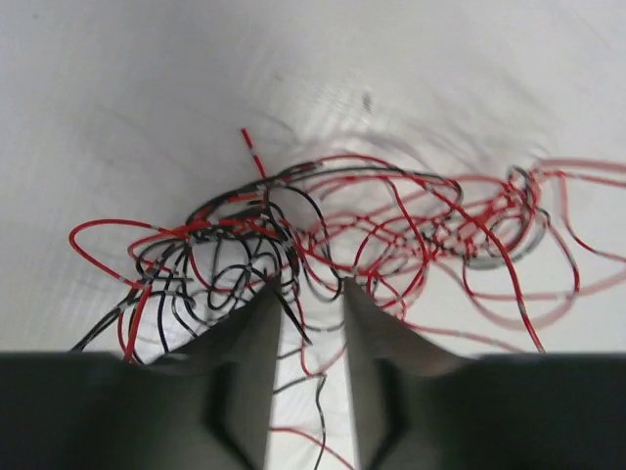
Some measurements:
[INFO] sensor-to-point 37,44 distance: 11.8 cm
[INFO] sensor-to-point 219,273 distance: 16.4 cm
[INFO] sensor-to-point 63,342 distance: 16.8 cm
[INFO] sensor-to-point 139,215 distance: 14.7 cm
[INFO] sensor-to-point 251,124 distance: 13.9 cm
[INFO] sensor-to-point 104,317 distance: 16.4 cm
